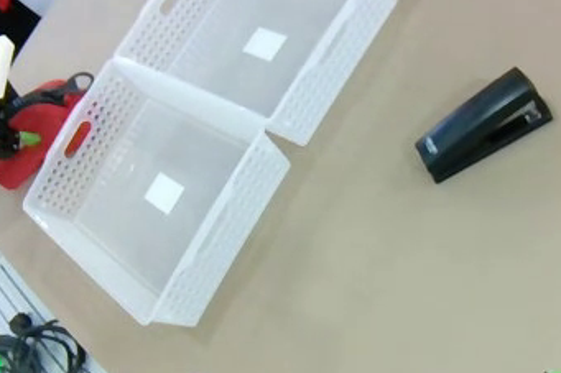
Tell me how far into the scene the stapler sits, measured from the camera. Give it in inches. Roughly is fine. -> 19 inches, roughly.
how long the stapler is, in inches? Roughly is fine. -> close to 4 inches
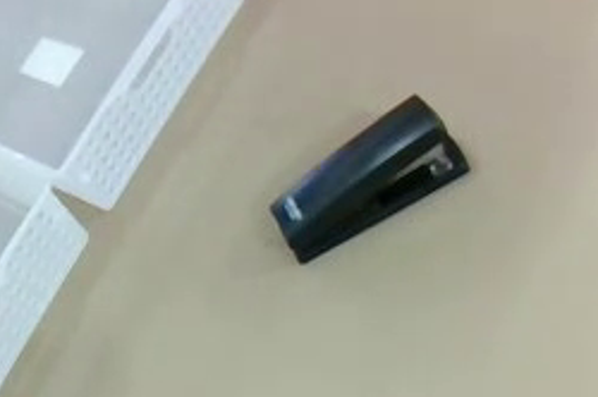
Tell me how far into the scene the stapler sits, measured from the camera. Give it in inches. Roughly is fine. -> 19 inches, roughly.
